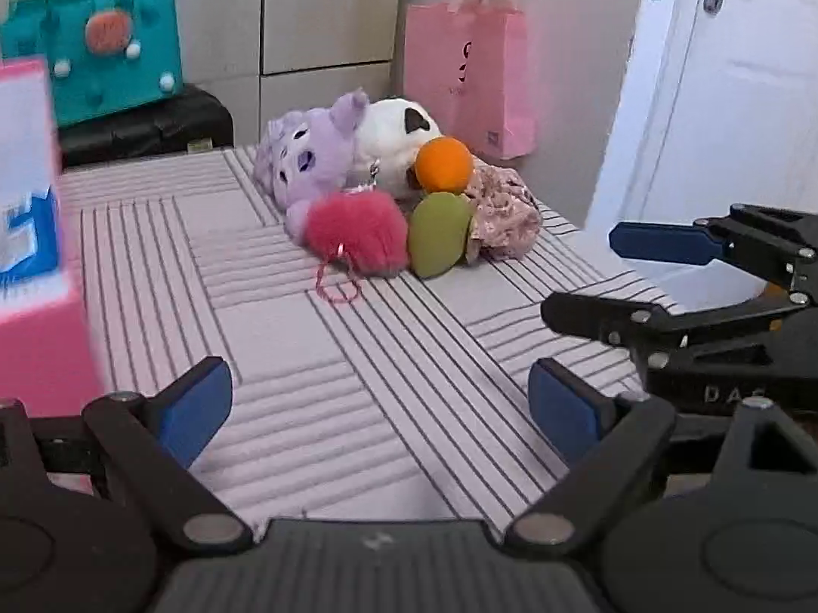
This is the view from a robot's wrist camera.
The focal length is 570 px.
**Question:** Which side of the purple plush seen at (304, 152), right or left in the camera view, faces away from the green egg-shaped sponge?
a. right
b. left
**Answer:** b

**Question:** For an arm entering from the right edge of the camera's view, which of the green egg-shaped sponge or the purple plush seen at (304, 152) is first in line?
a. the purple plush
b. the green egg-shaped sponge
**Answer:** b

